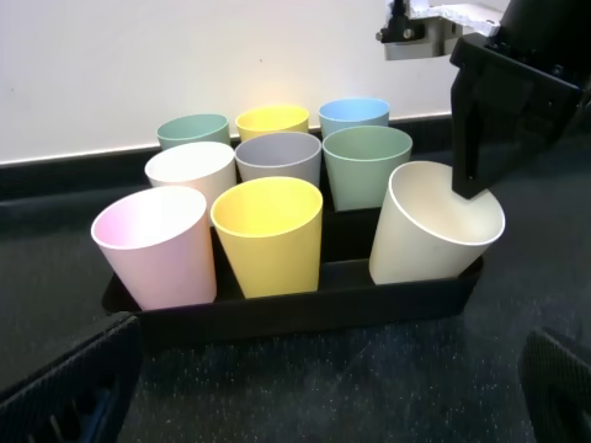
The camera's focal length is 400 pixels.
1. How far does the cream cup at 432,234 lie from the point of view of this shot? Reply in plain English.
In this image, the depth of the cream cup at 432,234 is roughly 0.249 meters.
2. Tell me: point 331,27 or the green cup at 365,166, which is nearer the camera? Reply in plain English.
Comparing point 331,27 with the green cup at 365,166, the nearer to the camera is the green cup at 365,166.
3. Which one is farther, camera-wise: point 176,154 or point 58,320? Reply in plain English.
Of point 176,154 and point 58,320, the one sitting further away is point 176,154.
